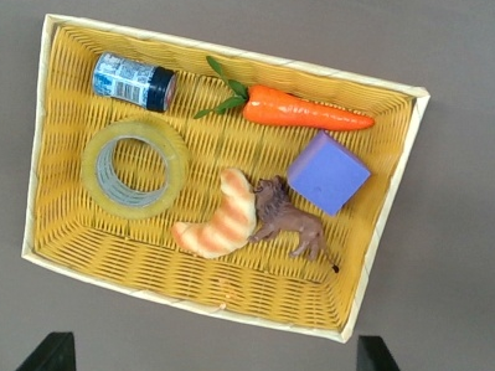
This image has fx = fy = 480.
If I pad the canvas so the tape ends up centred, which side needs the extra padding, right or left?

left

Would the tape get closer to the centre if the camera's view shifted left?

yes

